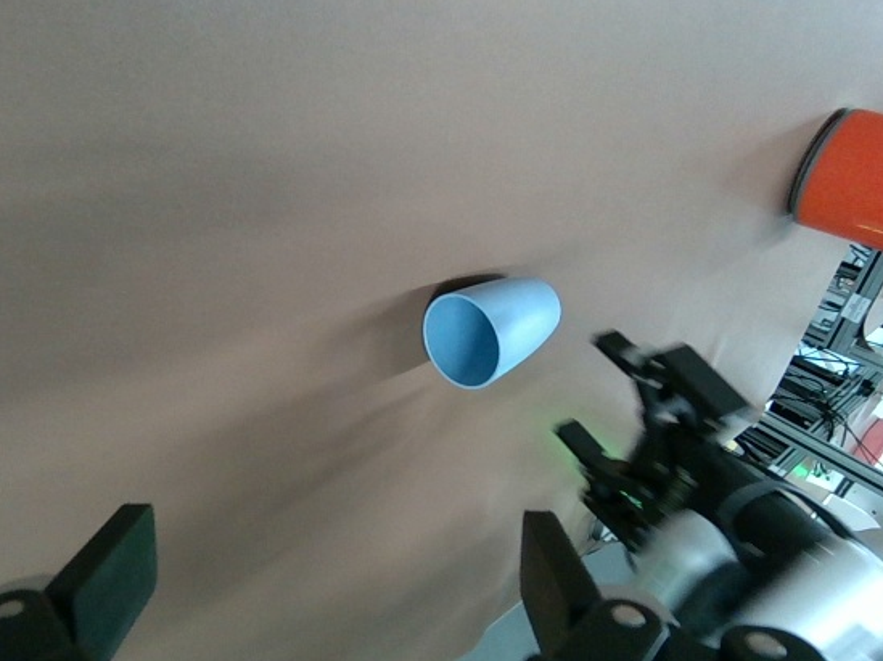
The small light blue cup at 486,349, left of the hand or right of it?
Right.

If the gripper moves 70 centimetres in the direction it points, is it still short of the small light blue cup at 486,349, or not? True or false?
False.

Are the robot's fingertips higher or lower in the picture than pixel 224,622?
Higher.

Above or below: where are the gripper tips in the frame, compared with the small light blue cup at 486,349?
Below.

